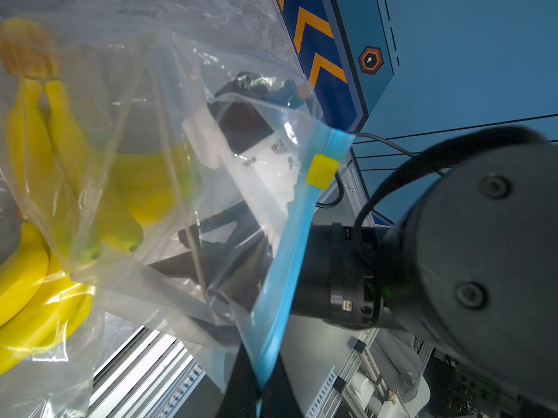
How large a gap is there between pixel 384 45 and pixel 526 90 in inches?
8.07

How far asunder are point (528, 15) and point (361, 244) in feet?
1.259

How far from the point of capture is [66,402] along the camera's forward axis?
227 mm

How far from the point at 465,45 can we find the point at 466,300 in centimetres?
43.6

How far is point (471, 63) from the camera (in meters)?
0.366

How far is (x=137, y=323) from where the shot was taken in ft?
1.010

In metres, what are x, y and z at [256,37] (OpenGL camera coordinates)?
(-0.042, 0.284, -0.407)

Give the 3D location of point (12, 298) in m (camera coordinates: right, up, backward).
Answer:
(-0.226, -0.071, -0.181)

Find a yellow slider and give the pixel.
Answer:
(321, 170)

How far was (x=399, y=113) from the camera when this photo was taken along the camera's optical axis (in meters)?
0.474

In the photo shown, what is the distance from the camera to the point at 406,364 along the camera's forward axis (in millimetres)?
1085

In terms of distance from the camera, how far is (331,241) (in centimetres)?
14.9

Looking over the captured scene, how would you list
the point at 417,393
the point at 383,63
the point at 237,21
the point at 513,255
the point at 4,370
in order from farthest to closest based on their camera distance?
the point at 417,393 > the point at 383,63 > the point at 237,21 > the point at 4,370 > the point at 513,255

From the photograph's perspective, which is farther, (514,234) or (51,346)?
(51,346)

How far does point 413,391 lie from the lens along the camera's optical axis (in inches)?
40.67

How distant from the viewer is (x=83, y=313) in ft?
0.824

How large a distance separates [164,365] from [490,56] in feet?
2.098

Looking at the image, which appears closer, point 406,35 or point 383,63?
point 406,35

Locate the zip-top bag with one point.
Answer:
[185, 173]
